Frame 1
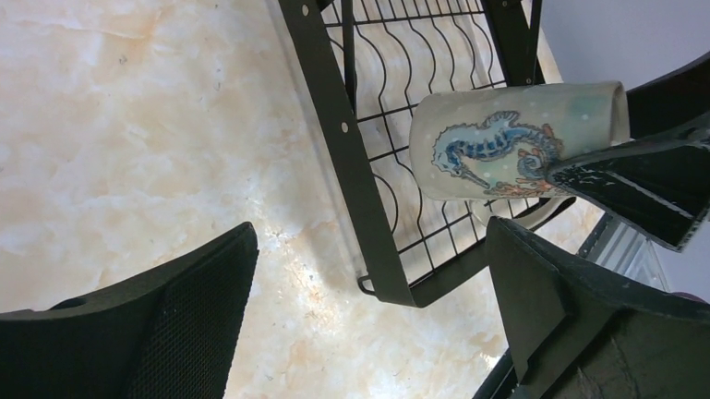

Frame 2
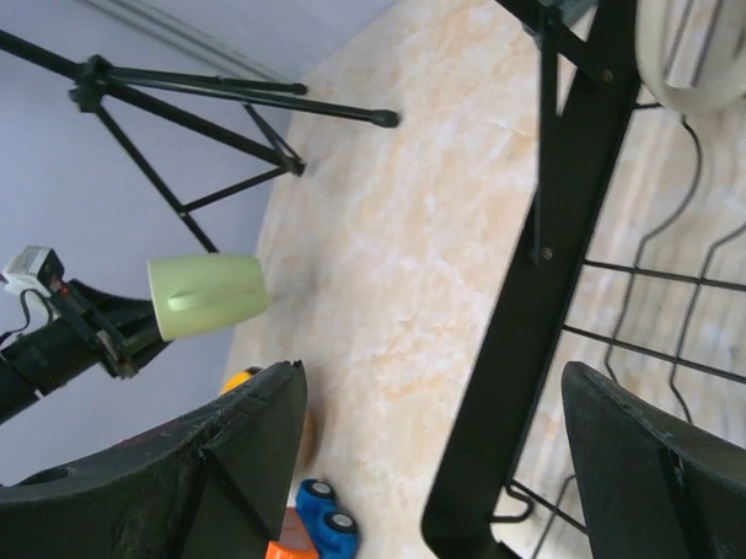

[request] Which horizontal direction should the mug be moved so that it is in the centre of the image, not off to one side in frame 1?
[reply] left
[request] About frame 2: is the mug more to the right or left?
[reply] left
